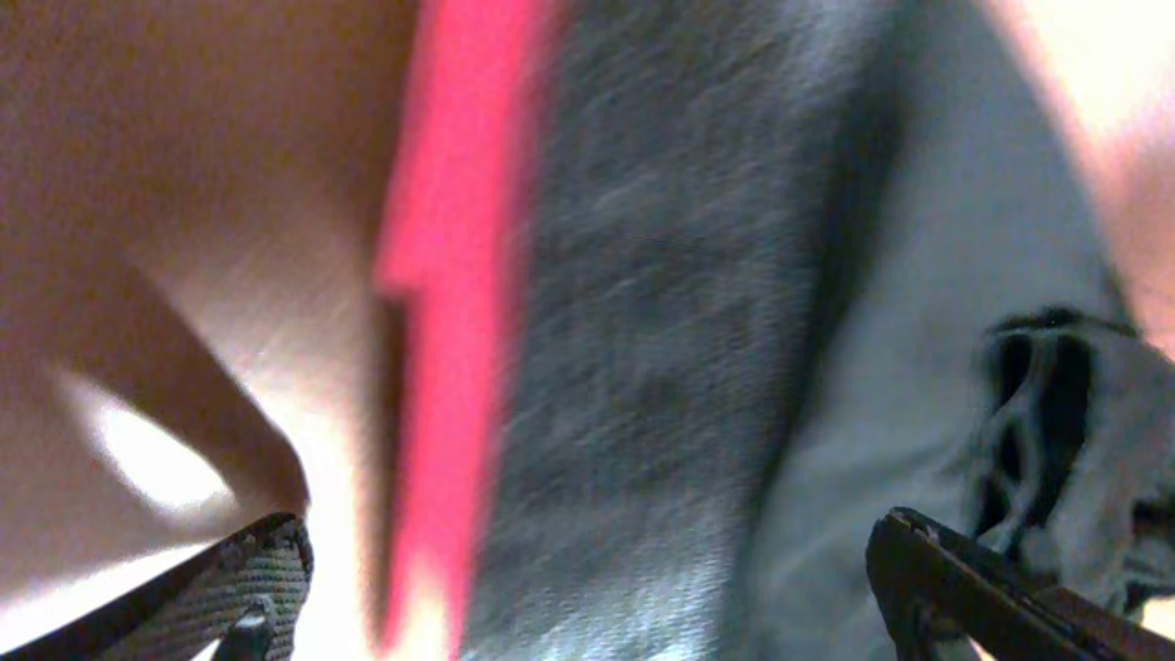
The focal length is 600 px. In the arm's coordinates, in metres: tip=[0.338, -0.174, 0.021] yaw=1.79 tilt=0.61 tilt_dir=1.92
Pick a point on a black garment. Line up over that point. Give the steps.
Black garment: pixel (814, 204)
Where the gripper would land: (496, 450)
Gap right in the image ~ 0.088 m
Gap up in the image ~ 0.041 m
Image right, in the arm's axes = (cos(yaw), sin(yaw)) = (cos(1.79), sin(1.79)) = (-0.217, 0.976)
Image up, in the arm's axes = (-sin(yaw), cos(yaw)) = (-0.976, -0.217)
Move = gap right * image right + gap up * image up = 0.088 * (-0.217, 0.976) + 0.041 * (-0.976, -0.217) = (-0.059, 0.077) m
New position = tip + move = (0.338, -0.174) + (-0.059, 0.077) = (0.279, -0.097) m
Length of the move = sqrt((-0.059)**2 + 0.077**2) = 0.097 m
Lined up before moving (within 0.02 m)? 0.097 >= 0.02, so no
